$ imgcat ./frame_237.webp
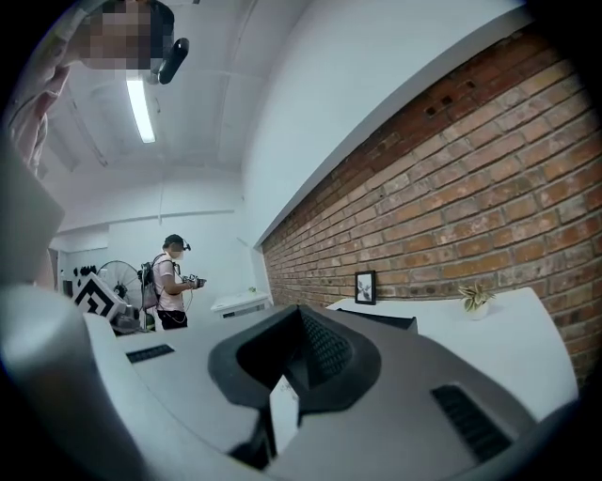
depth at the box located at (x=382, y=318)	11.2 in
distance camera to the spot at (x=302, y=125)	27.8 in
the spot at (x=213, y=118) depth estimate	59.4 in
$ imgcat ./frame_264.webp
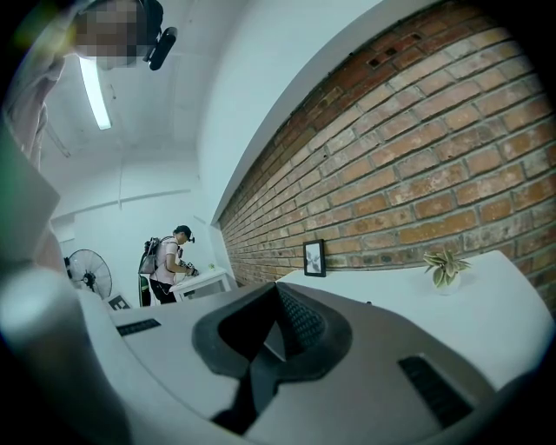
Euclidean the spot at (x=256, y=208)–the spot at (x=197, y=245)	61.2 in
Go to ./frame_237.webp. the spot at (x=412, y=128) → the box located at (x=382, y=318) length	25.1 in
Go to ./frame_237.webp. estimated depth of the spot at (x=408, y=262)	18.1 in
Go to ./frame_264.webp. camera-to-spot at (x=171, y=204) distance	70.8 in
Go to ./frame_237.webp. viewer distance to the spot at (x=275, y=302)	78.0 in
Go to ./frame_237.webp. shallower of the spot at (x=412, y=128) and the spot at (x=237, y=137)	the spot at (x=412, y=128)
